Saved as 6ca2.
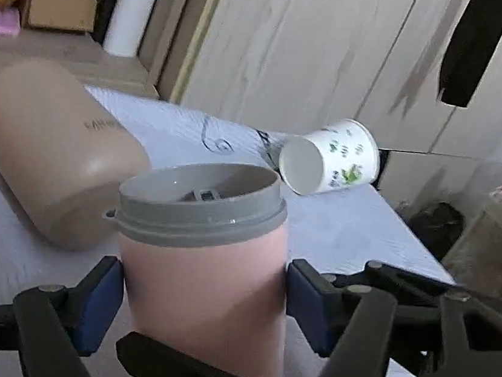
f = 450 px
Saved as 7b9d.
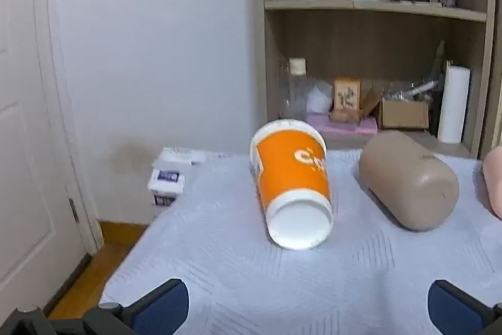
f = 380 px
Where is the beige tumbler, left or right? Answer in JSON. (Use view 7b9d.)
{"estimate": "right"}

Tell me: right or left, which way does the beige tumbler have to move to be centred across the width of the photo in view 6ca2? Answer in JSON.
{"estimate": "right"}

